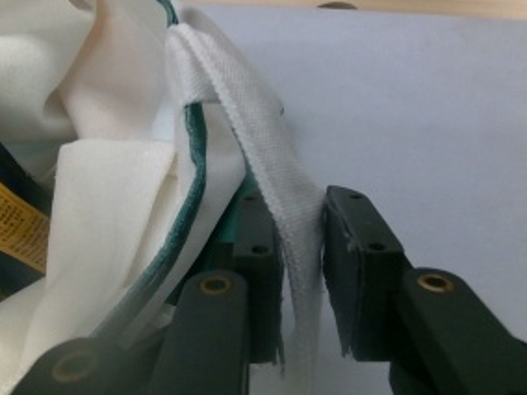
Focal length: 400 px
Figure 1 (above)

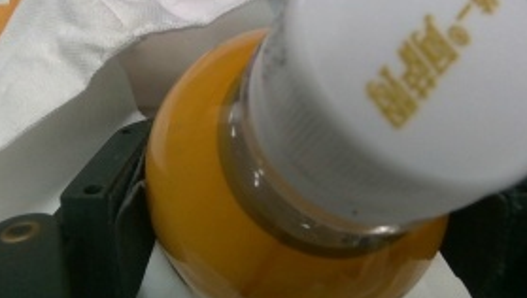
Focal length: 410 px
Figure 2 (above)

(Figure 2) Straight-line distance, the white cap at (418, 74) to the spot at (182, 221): forty-eight millimetres.
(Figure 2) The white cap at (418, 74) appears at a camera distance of forty-two millimetres.
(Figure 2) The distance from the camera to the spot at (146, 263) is eighty-four millimetres.
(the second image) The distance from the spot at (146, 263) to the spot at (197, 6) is eighty millimetres.
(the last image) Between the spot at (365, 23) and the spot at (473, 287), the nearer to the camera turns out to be the spot at (365, 23).
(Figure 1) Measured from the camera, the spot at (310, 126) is two hundred fifty-six millimetres away.
